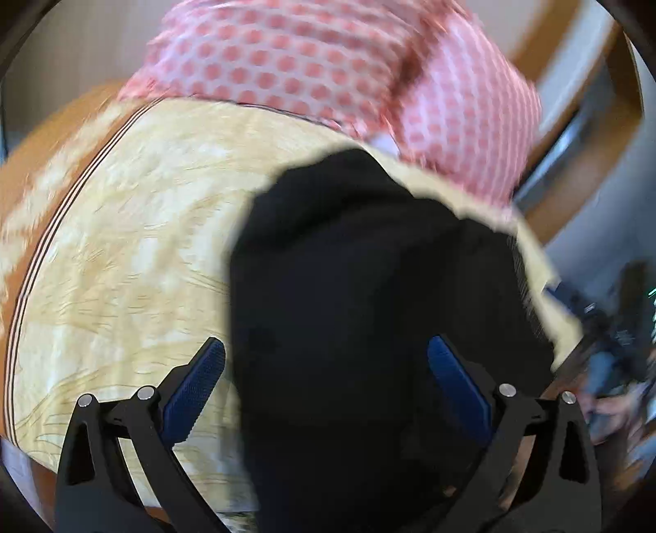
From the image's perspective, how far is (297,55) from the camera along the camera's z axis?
0.299 metres

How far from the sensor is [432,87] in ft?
1.333

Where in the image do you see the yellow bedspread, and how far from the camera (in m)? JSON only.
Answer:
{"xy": [123, 246], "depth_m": 0.137}

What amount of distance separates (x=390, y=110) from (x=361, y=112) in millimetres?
98

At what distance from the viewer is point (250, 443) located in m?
0.107

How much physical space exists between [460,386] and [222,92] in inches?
18.27

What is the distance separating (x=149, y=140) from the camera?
20.9cm

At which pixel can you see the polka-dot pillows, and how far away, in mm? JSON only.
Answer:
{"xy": [328, 66], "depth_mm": 323}

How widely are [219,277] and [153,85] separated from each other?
425mm

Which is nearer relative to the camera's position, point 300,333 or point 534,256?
point 300,333

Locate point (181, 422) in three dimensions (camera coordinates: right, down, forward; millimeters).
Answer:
(-49, 52, 63)

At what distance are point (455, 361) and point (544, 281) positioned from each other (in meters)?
0.607

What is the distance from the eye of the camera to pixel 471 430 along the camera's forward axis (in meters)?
0.062

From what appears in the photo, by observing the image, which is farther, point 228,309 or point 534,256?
point 534,256

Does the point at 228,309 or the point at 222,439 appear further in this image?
the point at 228,309

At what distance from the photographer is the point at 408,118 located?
1.483ft

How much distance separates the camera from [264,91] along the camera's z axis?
0.329m

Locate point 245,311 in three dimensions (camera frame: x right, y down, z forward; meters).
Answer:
(-0.050, 0.026, 0.147)

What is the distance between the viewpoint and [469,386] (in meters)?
0.072
